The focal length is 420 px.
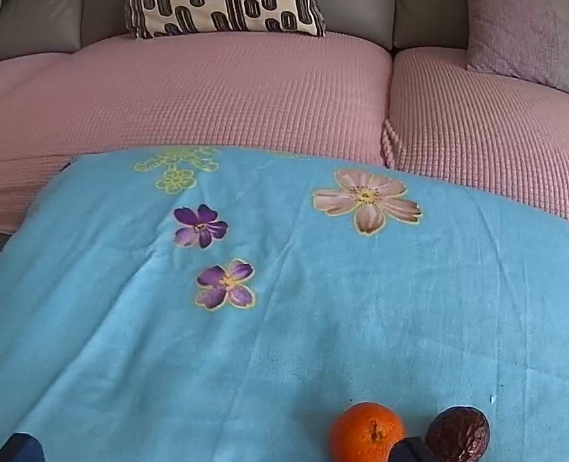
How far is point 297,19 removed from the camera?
0.703m

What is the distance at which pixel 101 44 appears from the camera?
79.3 cm

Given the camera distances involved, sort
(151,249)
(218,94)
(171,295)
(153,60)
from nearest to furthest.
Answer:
1. (171,295)
2. (151,249)
3. (218,94)
4. (153,60)

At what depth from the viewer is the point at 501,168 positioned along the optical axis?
417mm

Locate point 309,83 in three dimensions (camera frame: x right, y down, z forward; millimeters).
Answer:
(39, -204, 547)

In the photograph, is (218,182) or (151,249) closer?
(151,249)

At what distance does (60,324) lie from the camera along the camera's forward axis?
238mm

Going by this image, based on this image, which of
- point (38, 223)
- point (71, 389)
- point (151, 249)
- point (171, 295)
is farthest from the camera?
point (38, 223)

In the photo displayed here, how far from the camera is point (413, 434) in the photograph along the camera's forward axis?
19.6 centimetres

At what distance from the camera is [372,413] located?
18.3 cm

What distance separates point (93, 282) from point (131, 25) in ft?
2.238

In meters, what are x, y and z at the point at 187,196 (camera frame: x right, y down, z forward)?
(-0.079, -0.029, 0.334)

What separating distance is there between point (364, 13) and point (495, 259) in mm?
701

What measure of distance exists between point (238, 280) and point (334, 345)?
3.05 inches

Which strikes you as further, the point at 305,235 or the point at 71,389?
the point at 305,235

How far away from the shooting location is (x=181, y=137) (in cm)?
46.9

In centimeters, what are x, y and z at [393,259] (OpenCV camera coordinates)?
(7.8, 1.8, 28.8)

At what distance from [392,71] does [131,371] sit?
0.738m

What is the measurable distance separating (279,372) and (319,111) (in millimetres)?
351

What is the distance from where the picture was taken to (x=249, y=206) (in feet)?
1.068

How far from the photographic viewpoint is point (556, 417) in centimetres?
19.9

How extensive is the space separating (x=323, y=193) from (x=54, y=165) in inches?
14.95

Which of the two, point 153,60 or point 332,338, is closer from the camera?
point 332,338
